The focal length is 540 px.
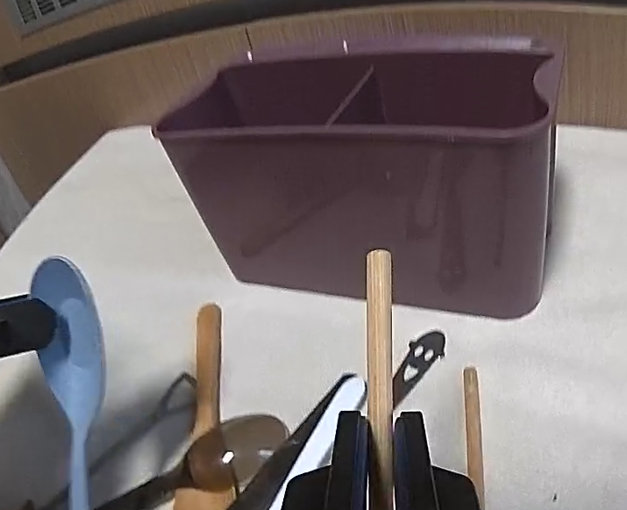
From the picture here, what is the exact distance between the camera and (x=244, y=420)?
235mm

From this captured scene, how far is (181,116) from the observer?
0.272 meters

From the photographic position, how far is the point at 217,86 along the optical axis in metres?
0.289

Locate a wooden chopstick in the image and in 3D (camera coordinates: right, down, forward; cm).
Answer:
[380,326], at (1.5, 1.6, 12.4)

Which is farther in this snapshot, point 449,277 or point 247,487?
point 449,277

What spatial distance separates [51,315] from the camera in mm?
189

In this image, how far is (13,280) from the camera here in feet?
1.311

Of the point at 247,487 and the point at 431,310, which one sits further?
the point at 431,310

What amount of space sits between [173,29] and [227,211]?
265 millimetres

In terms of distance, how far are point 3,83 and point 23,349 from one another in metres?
0.584

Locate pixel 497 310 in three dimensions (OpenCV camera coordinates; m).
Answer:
(0.085, 0.025, 0.238)

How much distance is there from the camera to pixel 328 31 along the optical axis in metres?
0.383

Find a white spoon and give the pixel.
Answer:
(338, 405)

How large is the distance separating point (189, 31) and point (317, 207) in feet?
0.952

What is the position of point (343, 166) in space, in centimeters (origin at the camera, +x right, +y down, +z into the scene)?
(1.2, -3.6, 21.5)

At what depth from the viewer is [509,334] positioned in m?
0.235

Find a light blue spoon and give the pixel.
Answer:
(77,361)

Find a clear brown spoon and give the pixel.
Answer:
(242, 448)

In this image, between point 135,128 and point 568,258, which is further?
point 135,128

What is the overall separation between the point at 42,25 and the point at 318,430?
515 millimetres

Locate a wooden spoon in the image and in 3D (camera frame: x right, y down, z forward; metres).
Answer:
(207,361), at (-0.056, 0.054, 0.273)

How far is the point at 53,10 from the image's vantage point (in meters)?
0.471

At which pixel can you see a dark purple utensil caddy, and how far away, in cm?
(382, 194), 21.7 cm
